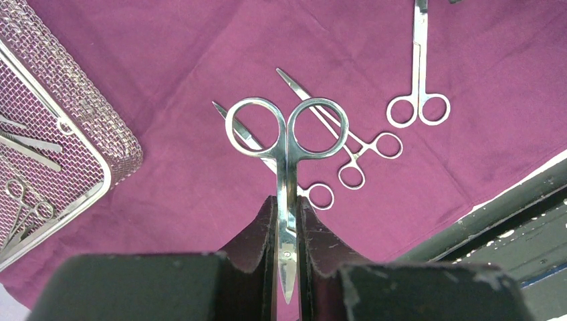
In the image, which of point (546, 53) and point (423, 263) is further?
point (546, 53)

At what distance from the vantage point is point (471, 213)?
0.956 ft

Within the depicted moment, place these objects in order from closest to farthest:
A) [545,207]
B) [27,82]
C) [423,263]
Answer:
[423,263], [27,82], [545,207]

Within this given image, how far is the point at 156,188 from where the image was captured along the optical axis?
13.03 inches

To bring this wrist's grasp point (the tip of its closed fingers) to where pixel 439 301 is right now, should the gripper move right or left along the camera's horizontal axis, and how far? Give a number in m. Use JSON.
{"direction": "right", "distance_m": 0.016}

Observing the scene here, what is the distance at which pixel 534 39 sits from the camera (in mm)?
229

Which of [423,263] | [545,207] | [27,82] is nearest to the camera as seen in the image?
[423,263]

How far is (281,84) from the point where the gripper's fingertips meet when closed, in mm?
151

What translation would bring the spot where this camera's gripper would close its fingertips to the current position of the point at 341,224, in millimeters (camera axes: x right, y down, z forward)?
(57, 49, 162)

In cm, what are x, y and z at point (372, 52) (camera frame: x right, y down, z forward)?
(7.3, -9.4, 25.0)

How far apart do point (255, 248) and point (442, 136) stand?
0.241 m

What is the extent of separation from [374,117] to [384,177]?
0.062 metres

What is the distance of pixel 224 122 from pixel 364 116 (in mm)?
137

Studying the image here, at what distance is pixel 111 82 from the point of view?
295 millimetres

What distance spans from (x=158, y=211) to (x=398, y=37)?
12.32 inches

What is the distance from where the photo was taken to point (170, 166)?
31.8 centimetres

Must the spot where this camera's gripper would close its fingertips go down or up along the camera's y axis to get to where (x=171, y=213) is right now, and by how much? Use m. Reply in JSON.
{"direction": "down", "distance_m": 0.043}

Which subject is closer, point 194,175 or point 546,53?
point 546,53

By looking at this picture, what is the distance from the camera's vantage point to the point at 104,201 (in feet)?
1.135

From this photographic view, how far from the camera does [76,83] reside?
267mm

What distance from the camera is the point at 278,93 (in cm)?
27.4

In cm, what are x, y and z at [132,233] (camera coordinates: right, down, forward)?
(-19.4, 9.0, 35.8)

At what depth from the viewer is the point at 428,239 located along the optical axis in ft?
0.998

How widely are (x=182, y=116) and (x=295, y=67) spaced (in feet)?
0.414

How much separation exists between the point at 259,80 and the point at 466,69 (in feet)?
0.596

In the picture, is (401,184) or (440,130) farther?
(401,184)

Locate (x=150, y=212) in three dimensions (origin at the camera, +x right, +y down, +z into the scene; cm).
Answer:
(-16.4, 6.3, 34.4)
